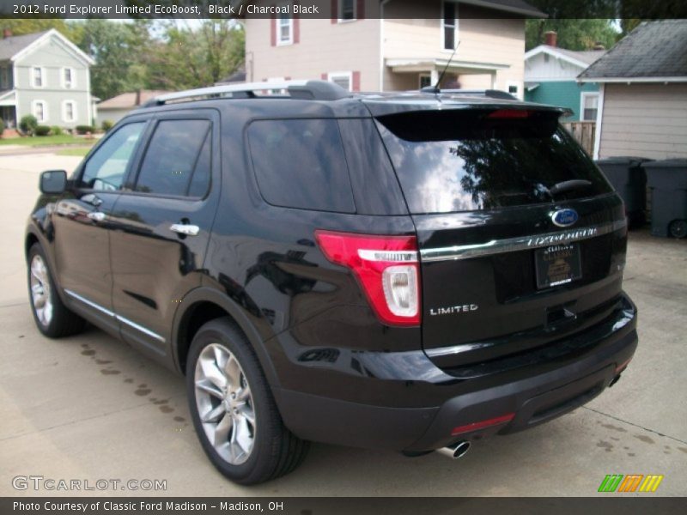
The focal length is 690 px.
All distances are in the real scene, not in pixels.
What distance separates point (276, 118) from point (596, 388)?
1980mm

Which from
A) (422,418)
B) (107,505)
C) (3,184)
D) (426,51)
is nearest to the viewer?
(422,418)

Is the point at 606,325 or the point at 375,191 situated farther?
the point at 606,325

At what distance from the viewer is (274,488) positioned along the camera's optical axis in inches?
133

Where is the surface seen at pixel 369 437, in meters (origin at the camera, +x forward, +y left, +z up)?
(2.81, -0.11, -0.73)

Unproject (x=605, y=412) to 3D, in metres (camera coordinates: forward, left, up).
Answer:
(4.21, -1.60, -0.94)

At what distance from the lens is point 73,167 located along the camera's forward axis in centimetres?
2517

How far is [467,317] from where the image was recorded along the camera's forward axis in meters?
2.79

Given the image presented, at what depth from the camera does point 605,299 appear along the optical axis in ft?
11.3

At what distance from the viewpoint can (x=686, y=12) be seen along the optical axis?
692 centimetres

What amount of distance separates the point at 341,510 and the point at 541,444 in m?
1.27

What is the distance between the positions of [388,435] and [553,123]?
5.91ft

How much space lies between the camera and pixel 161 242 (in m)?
3.77

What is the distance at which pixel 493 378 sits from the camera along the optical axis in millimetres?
2805

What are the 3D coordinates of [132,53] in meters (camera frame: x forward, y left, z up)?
(72.06, 21.96, 21.24)

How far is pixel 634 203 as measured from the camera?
10.9 meters

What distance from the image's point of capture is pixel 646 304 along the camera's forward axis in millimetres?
6527

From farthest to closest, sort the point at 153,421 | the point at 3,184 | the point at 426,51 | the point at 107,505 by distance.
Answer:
the point at 426,51
the point at 3,184
the point at 153,421
the point at 107,505

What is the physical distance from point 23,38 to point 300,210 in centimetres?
6190

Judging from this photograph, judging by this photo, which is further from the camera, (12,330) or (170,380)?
(12,330)

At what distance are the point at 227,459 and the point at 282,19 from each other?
23.6 metres

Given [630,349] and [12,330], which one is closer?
[630,349]

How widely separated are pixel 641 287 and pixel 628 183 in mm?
4161
